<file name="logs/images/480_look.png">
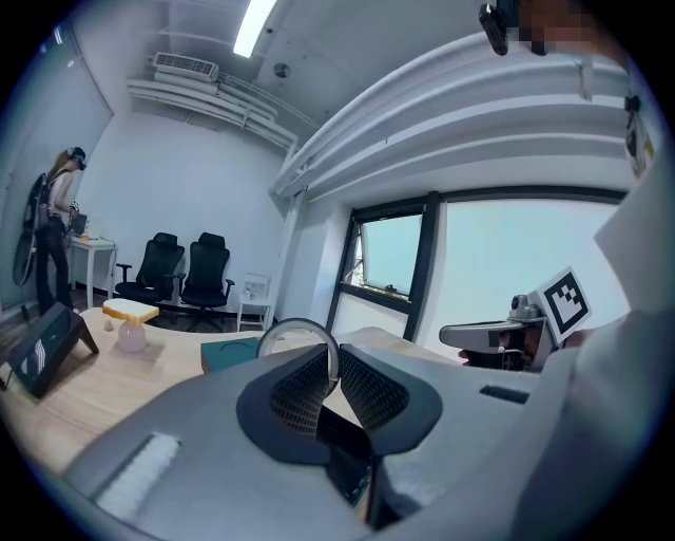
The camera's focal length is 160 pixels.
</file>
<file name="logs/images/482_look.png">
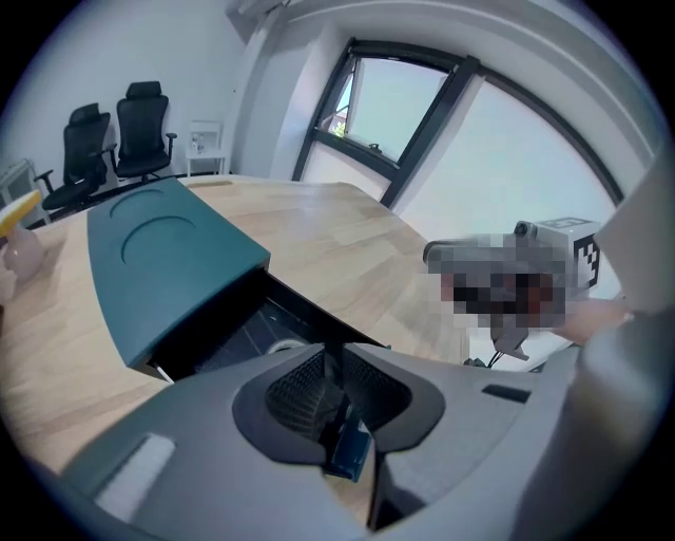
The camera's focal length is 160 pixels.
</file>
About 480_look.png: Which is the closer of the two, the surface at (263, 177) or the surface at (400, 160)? The surface at (400, 160).
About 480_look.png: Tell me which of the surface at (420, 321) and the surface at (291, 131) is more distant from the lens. The surface at (291, 131).
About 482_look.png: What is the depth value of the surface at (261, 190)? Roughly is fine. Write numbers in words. Thirty-eight centimetres.
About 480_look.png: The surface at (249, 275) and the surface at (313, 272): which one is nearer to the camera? The surface at (313, 272).
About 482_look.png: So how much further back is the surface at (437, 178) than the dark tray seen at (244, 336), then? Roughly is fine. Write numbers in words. Sixty-seven centimetres.
